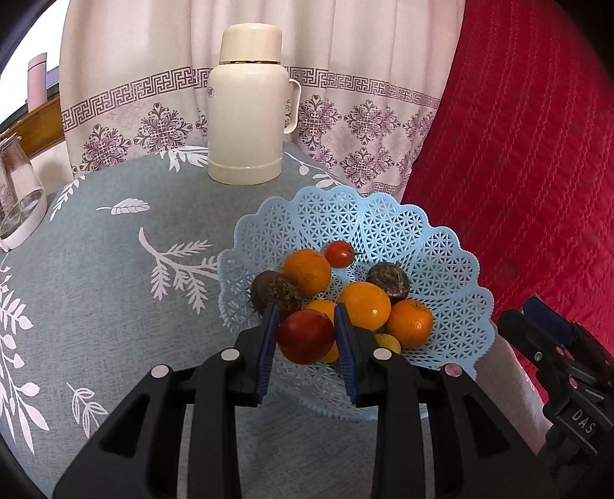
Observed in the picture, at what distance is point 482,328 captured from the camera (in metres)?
0.134

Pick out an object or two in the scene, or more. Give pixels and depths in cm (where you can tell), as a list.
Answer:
- small yellow fruit (388,342)
- small red tomato (339,253): 21.7 cm
- grey leaf-print tablecloth (115,288): 17.5 cm
- dark red round fruit (305,338): 10.8 cm
- red quilted cover (518,154)
- cream thermos flask (250,115): 27.7 cm

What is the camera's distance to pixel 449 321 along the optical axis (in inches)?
6.57

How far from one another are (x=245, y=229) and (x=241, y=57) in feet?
0.799

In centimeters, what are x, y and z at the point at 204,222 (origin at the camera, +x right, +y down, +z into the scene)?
(-11.8, -3.4, 25.8)

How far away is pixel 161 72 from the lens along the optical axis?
319mm

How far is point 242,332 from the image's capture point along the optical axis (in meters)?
0.095

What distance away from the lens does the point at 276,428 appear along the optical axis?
12.0 centimetres

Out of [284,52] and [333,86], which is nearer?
[284,52]

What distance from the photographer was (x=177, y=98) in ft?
1.236

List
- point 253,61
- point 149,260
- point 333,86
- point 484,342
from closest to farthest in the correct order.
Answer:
point 484,342 → point 149,260 → point 253,61 → point 333,86

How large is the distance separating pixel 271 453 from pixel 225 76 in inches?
15.22

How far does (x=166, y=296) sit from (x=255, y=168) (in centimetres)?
22.5

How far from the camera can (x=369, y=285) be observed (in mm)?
173

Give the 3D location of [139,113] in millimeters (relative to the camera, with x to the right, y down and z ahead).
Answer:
(-368, -307, 361)

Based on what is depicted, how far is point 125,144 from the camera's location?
388 millimetres

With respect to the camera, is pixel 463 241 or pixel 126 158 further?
pixel 463 241

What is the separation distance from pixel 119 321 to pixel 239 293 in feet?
0.407
